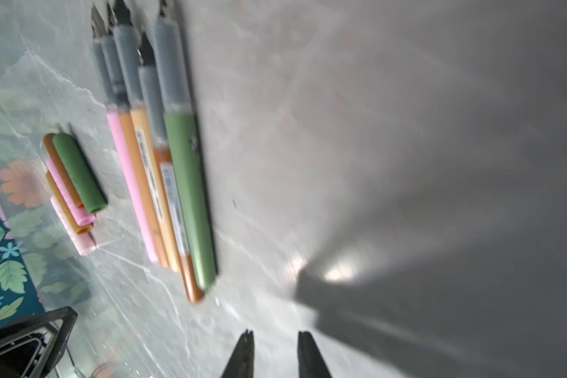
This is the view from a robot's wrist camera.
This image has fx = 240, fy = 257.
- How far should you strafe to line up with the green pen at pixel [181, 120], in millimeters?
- left: 36 millimeters
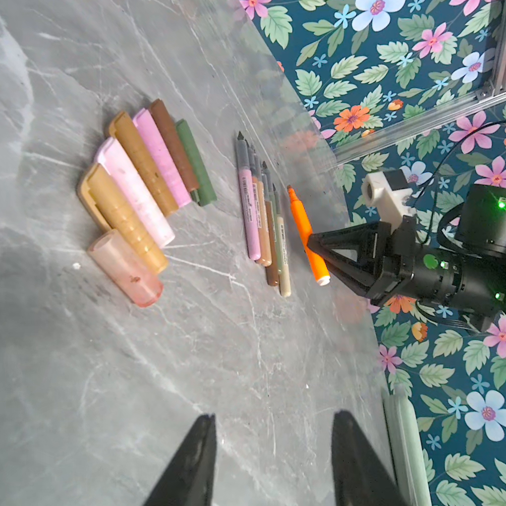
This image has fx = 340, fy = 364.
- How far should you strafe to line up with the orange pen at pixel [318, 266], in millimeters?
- right: 51 millimeters
